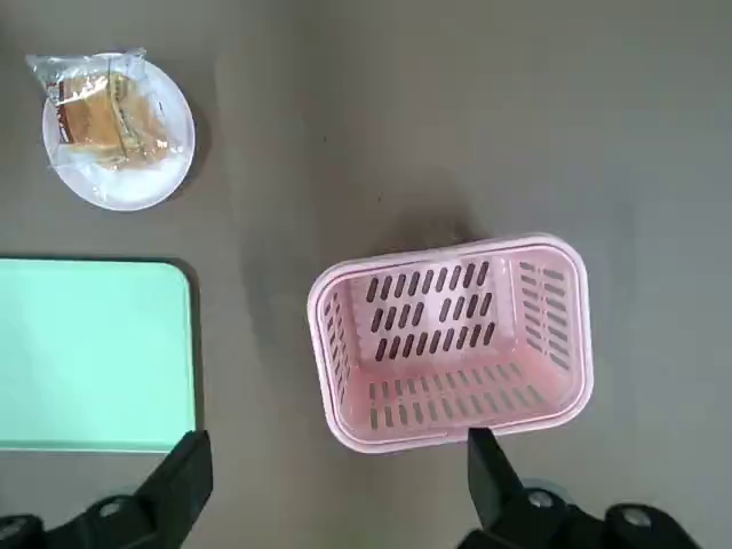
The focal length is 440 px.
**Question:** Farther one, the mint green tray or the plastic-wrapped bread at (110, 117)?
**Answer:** the mint green tray

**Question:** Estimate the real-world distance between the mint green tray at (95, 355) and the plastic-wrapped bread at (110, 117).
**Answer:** approximately 321 millimetres

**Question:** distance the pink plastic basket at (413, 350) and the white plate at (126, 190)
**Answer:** approximately 424 millimetres

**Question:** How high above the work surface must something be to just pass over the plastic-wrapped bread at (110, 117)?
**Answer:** approximately 108 millimetres

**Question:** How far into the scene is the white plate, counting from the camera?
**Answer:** approximately 557 millimetres

